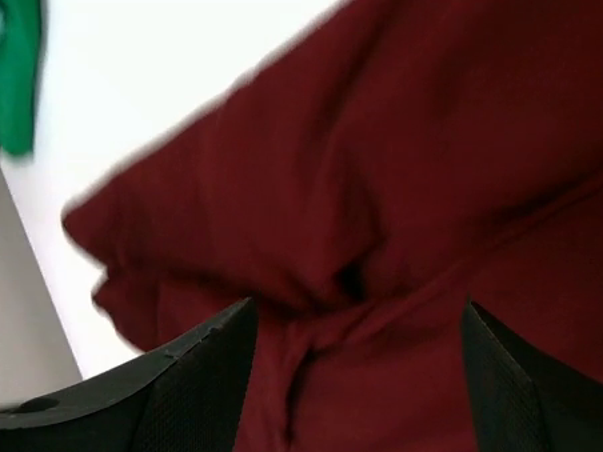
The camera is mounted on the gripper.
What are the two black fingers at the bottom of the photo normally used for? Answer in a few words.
Gripping and picking things up.
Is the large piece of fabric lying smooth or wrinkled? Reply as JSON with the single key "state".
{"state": "wrinkled"}
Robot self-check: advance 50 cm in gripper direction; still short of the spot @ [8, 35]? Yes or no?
No
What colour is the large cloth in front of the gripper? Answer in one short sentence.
The cloth is dark red.
